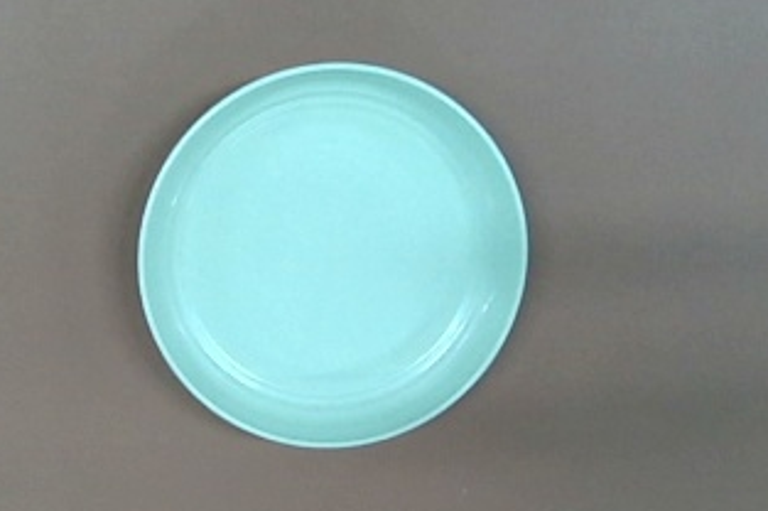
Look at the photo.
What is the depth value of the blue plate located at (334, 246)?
Approximately 50.0 centimetres
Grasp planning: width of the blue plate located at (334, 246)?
Approximately 19.7 centimetres
